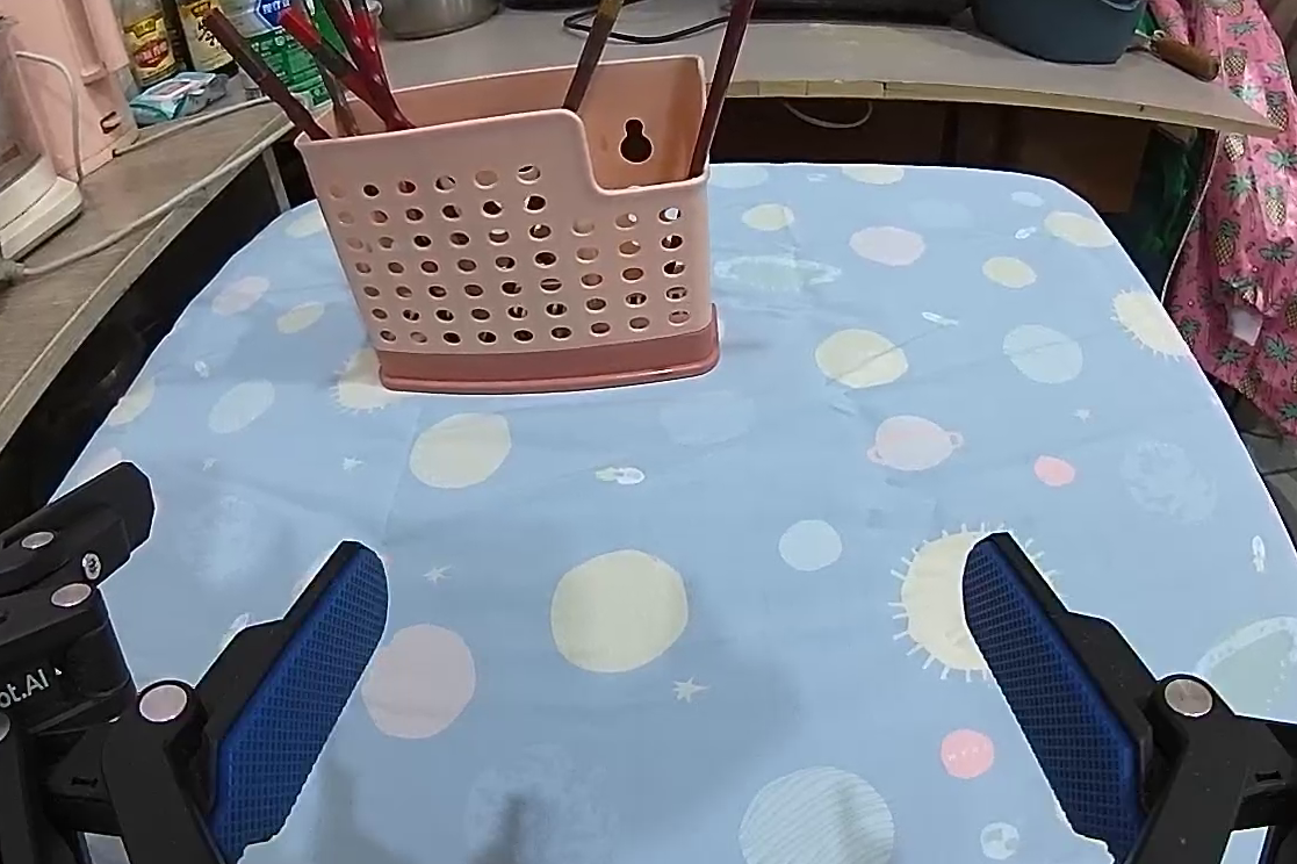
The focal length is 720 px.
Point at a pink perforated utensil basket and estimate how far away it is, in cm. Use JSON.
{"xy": [520, 243], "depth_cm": 31.3}
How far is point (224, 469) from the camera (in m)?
0.329
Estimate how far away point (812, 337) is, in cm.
38.0
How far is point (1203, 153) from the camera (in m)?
0.714
